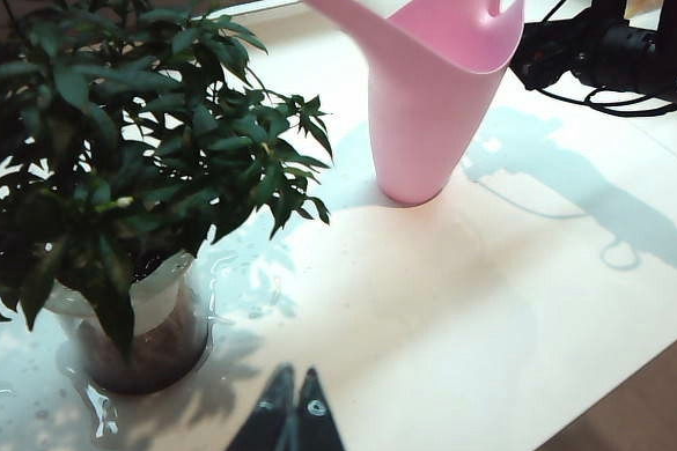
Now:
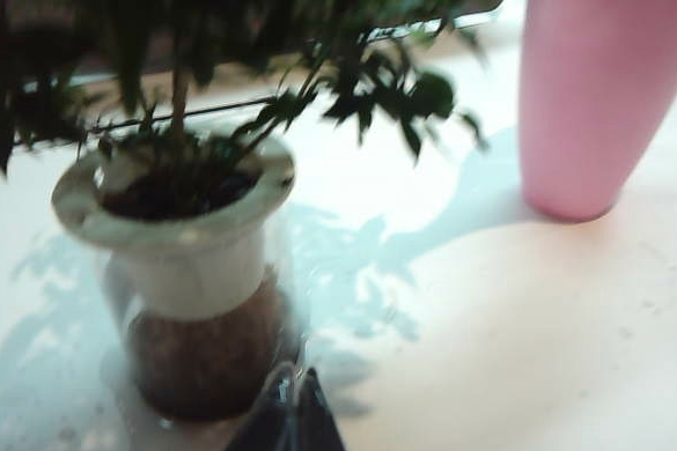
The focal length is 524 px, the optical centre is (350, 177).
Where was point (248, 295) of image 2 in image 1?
[168, 313]
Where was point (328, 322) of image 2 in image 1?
[229, 307]
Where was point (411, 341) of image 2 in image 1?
[290, 318]
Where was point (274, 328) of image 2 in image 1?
[189, 326]
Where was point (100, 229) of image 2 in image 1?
[61, 301]
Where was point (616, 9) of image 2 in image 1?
[426, 86]
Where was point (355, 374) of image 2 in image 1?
[249, 346]
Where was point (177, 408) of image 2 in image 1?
[122, 387]
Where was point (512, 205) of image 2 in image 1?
[371, 194]
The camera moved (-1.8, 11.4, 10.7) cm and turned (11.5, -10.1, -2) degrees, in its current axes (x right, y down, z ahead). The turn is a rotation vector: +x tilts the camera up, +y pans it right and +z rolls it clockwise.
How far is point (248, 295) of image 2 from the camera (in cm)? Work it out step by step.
Match in image 1: (168, 313)
Lens distortion: small
Corrected for the turn = (168, 313) rotated by (-11.5, 10.1, 2) degrees = (251, 419)
Parallax in y = 419 - 295 = 124 px
Pixels from centre = 419 - 177 = 242 px
Depth = (focal length * move down - pixels from centre * move ahead) / parallax = (524 * 11.4 - 242 * 10.7) / 124 = (5973.6 - 2589.4) / 124 = 3384.2 / 124 = 27.3 cm
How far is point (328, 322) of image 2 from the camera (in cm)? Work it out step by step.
Match in image 1: (229, 307)
Lens distortion: small
Corrected for the turn = (229, 307) rotated by (-11.5, 10.1, 2) degrees = (312, 418)
Parallax in y = 418 - 322 = 96 px
Pixels from centre = 418 - 177 = 241 px
Depth = (focal length * move down - pixels from centre * move ahead) / parallax = (524 * 11.4 - 241 * 10.7) / 96 = (5973.6 - 2578.7) / 96 = 3394.9 / 96 = 35.4 cm
